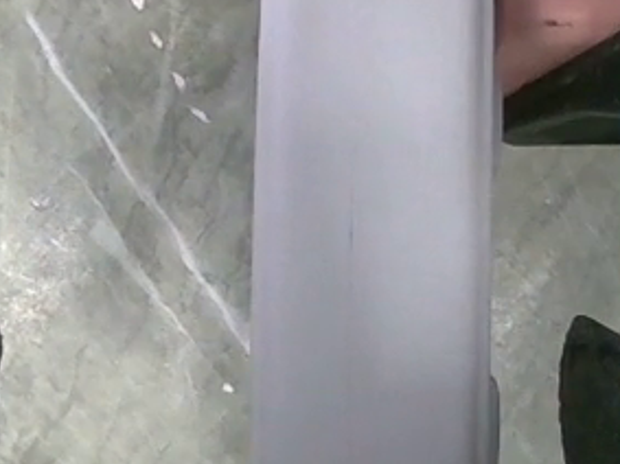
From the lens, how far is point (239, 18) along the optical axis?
0.701ft

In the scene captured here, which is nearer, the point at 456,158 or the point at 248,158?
the point at 456,158

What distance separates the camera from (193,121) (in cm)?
21.9

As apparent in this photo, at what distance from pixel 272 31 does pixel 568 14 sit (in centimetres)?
4.7

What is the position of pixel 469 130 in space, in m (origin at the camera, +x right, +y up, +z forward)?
(0.020, 0.013, 0.119)

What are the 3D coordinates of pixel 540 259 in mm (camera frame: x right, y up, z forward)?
(56, -7, 230)

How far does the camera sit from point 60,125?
217 mm

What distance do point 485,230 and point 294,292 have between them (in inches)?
0.99

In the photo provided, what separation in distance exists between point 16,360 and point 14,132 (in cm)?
5.5

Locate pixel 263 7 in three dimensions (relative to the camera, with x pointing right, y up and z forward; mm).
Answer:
(-6, 29, 122)

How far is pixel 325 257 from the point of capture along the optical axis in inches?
4.63

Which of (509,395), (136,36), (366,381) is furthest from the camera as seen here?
(509,395)

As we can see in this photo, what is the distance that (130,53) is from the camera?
0.21 metres

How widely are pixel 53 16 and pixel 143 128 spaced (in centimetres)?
3.2

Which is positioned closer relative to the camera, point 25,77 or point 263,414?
point 263,414

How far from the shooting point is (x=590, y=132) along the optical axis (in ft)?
0.54

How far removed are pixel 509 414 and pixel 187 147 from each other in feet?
0.34

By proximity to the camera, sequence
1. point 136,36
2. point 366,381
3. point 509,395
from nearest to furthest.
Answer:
1. point 366,381
2. point 136,36
3. point 509,395

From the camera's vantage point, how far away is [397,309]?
11.7cm

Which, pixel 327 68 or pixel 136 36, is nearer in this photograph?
pixel 327 68

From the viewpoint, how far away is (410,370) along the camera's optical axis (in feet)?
0.39

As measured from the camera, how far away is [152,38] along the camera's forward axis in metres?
0.21
